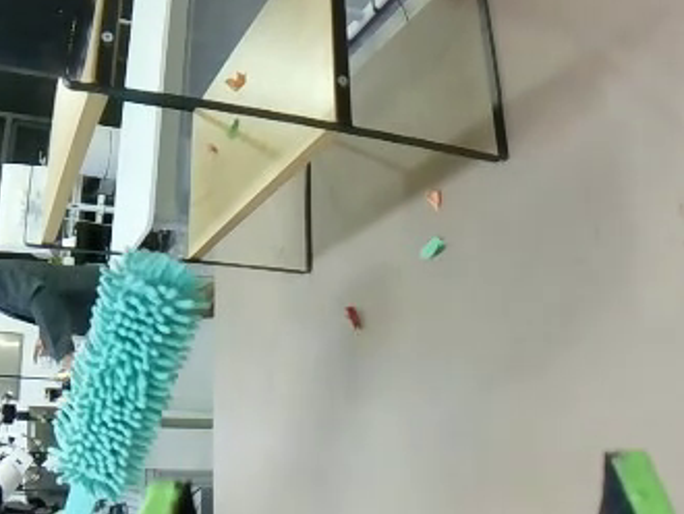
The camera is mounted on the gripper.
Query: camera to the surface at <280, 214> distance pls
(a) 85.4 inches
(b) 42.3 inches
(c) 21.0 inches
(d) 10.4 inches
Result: (b)
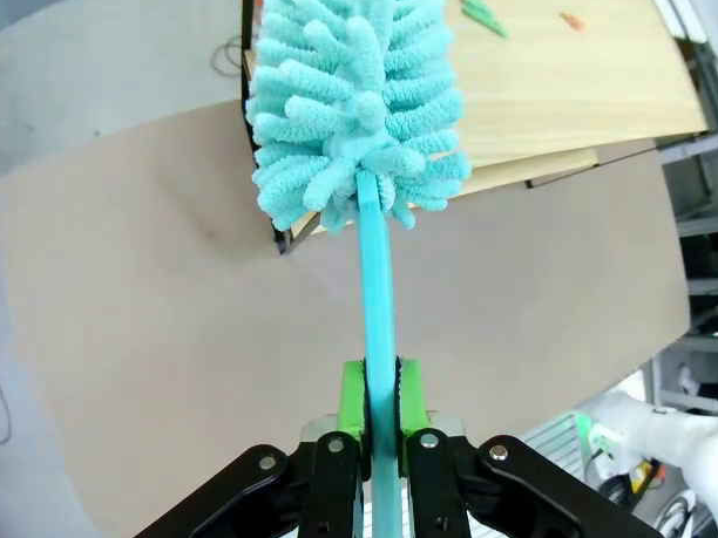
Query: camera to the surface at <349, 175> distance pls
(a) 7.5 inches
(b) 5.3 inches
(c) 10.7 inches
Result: (b)
